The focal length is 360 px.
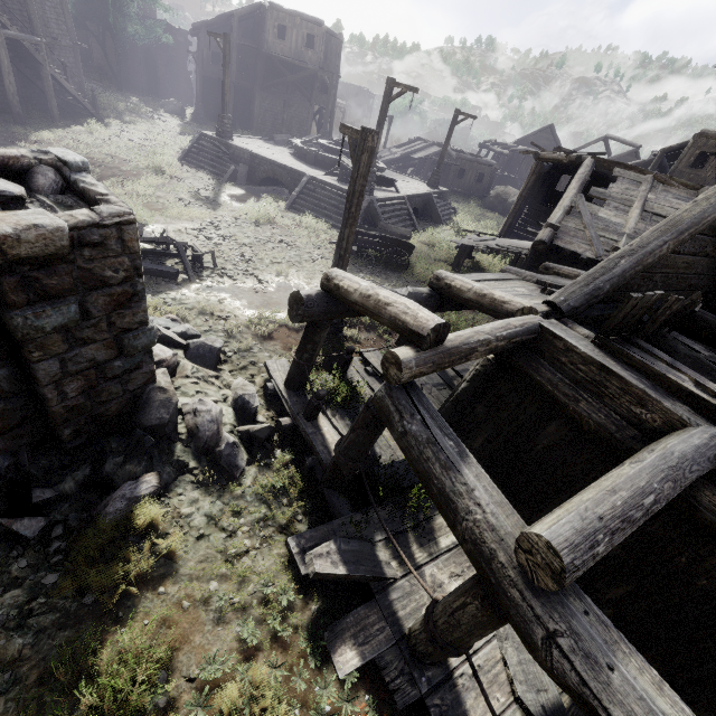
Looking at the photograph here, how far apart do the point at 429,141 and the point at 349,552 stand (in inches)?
1713

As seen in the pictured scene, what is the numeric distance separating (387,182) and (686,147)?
19.2m

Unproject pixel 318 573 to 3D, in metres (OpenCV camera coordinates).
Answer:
(-0.45, 2.45, 4.08)

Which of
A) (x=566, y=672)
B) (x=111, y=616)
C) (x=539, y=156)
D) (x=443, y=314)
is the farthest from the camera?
(x=539, y=156)

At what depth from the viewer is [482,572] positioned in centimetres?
308

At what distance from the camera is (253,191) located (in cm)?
1922

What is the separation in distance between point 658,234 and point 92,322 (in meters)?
7.67

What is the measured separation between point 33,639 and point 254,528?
7.58 ft

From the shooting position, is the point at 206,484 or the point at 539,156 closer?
the point at 206,484

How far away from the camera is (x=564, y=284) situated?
7.14m

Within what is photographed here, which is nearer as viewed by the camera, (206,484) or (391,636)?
(391,636)

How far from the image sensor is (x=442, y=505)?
136 inches

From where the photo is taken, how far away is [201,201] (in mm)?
15898

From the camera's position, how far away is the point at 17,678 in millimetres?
3146

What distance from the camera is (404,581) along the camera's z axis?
4660mm

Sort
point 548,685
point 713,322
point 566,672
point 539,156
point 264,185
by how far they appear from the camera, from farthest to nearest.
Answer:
point 264,185
point 539,156
point 713,322
point 548,685
point 566,672

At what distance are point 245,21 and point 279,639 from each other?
47886 mm

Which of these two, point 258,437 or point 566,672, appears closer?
point 566,672

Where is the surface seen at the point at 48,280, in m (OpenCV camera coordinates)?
(-3.03, -0.76, 3.50)

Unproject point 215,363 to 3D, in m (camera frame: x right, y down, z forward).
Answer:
(-2.83, 0.10, 7.10)

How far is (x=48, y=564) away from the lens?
3.96m

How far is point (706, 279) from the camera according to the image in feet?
24.7

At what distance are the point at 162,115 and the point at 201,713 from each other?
38.2 metres
